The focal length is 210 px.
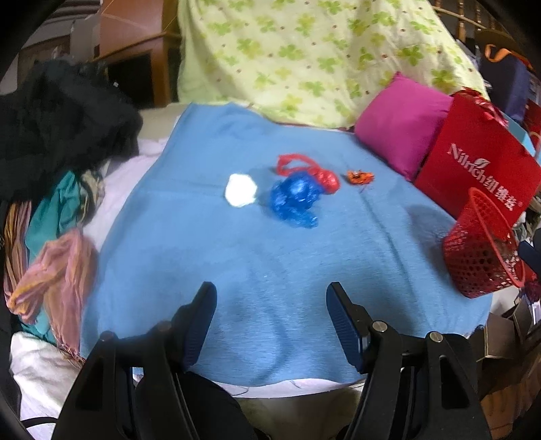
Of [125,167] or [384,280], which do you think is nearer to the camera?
[384,280]

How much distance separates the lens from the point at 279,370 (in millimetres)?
217

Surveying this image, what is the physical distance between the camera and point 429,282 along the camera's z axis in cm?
28.3

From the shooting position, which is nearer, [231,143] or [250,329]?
[250,329]

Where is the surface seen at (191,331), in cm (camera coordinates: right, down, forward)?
(-3.3, 4.1, 7.5)

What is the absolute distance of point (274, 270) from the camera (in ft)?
0.958

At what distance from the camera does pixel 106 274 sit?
255mm

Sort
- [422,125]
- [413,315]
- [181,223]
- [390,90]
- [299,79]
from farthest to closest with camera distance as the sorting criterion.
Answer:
[299,79] → [390,90] → [422,125] → [181,223] → [413,315]

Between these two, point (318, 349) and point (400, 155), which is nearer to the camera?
point (318, 349)

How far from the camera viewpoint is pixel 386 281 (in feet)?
0.930

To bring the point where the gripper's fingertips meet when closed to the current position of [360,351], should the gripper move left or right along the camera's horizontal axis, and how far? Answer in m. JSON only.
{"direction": "right", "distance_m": 0.036}

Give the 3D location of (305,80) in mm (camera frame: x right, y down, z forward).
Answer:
(170, -731, 791)

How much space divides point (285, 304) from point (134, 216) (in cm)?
32.2

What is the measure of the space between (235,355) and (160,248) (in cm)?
20.0

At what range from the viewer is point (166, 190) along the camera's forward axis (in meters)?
0.397

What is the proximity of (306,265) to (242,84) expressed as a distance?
0.836 metres

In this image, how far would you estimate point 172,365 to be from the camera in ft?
0.196

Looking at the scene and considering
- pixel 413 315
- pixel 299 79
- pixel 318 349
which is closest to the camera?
pixel 318 349

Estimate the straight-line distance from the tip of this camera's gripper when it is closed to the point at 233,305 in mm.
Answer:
147

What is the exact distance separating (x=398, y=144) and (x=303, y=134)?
0.329m

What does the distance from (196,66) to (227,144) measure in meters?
0.636

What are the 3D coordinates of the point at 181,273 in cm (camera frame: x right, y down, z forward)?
(-12.8, 5.9, 27.7)

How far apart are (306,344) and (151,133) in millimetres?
766

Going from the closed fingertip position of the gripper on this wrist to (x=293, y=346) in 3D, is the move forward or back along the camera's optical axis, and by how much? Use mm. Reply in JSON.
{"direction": "forward", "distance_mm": 96}

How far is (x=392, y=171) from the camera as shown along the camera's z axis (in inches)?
21.45

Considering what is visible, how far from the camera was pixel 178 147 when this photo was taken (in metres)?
0.528

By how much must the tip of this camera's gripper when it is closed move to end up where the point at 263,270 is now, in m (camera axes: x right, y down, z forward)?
(-0.009, 0.020, 0.160)
